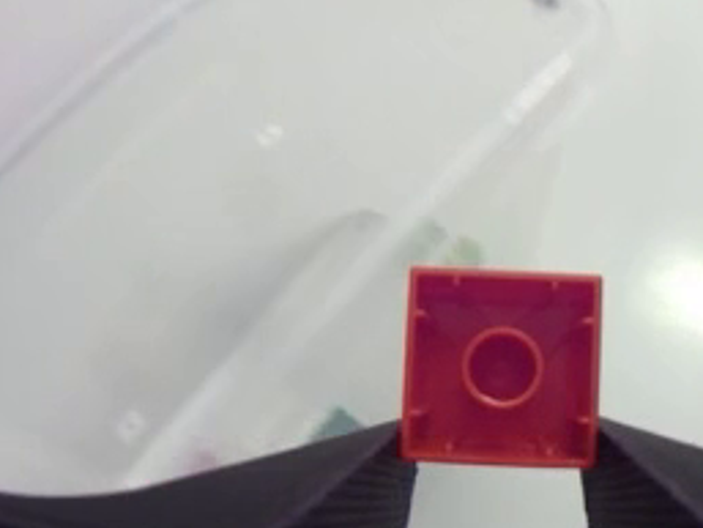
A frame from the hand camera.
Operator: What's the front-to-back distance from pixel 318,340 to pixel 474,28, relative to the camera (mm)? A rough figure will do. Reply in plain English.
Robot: With pixel 318,340 set to zero depth, pixel 474,28 sits at 94 mm.
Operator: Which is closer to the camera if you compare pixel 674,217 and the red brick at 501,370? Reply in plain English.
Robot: Between pixel 674,217 and the red brick at 501,370, the one closer to the camera is the red brick at 501,370.
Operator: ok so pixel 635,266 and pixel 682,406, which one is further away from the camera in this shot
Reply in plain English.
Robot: Measured from the camera, the farther of pixel 635,266 and pixel 682,406 is pixel 635,266.
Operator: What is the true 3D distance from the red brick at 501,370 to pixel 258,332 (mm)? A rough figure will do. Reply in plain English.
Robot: The segment joining the red brick at 501,370 and pixel 258,332 has a length of 276 mm.
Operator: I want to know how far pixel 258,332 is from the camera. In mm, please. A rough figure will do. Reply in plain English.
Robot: Pixel 258,332 sits 363 mm from the camera.
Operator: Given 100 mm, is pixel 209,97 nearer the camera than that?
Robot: No
